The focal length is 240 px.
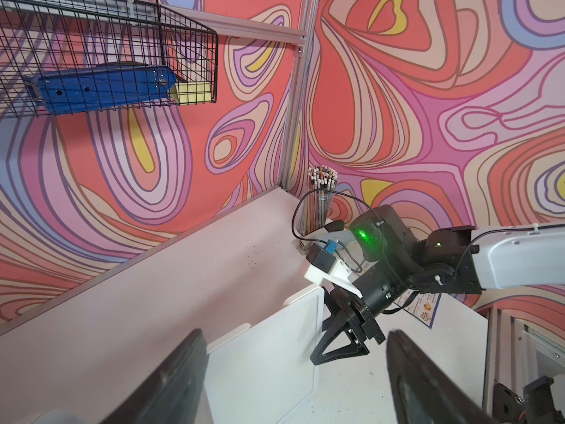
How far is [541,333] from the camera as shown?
551mm

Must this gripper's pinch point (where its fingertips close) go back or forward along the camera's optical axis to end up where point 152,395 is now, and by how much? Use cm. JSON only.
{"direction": "back", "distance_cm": 3.0}

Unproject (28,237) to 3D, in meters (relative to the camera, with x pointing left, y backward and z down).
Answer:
(0.439, -0.434, 0.042)

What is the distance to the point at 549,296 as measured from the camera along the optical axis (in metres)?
0.514

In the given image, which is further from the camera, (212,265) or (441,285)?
(212,265)

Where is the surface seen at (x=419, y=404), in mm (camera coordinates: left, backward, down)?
(-42, -71, 55)

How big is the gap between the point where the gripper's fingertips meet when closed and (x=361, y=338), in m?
0.279

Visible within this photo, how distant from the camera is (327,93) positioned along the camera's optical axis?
68.6 cm

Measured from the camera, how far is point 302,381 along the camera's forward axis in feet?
1.150

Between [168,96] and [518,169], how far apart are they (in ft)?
2.192

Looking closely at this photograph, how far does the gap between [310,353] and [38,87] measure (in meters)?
0.410

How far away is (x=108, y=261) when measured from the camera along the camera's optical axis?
0.559 m

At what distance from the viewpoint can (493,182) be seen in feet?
1.652

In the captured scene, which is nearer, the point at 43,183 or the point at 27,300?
the point at 43,183

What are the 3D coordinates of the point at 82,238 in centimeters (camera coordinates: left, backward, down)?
(40.1, -49.9, 5.0)

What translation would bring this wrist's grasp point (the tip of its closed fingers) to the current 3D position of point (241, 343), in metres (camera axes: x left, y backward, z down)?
(0.048, -0.160, 0.081)

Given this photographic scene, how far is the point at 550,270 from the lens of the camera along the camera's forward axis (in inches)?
10.12

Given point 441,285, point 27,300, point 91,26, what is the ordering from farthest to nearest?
point 27,300 > point 91,26 > point 441,285

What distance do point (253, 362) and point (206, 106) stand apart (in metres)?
0.517

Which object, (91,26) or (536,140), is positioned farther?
(536,140)

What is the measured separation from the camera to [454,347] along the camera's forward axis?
0.504m

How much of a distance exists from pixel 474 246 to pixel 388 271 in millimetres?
110

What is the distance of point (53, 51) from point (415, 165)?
2.380 ft

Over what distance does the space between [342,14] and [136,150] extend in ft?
1.893

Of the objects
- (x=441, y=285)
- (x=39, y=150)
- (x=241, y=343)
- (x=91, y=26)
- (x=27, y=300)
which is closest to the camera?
(x=241, y=343)

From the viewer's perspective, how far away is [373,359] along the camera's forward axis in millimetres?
465

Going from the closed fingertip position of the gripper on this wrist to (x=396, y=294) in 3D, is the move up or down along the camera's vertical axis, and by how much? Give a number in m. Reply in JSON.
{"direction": "down", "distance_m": 0.064}
